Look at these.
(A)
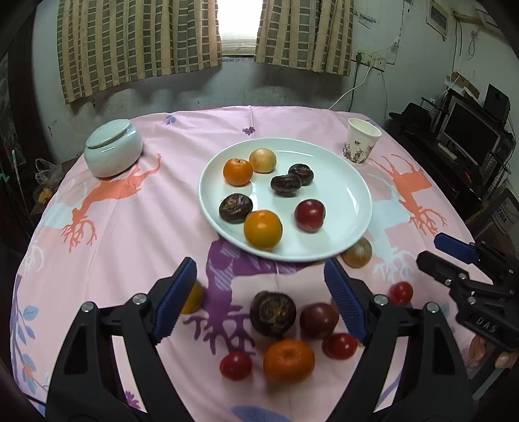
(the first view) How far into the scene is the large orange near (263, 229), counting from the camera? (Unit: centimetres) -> 18.7
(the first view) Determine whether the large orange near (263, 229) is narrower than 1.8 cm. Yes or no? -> No.
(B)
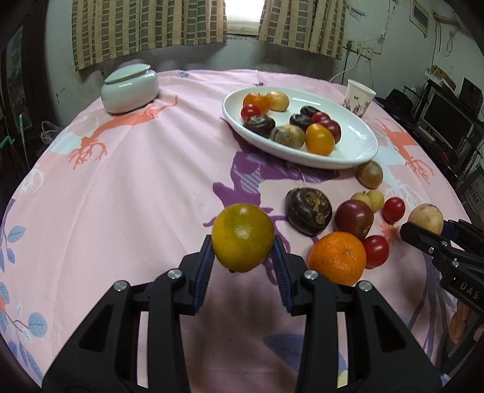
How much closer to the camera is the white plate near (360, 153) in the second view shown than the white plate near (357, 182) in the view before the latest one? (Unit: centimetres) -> 6.0
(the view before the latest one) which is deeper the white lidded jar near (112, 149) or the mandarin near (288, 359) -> white lidded jar
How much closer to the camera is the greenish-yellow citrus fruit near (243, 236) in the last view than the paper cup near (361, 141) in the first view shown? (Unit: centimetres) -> 22.6
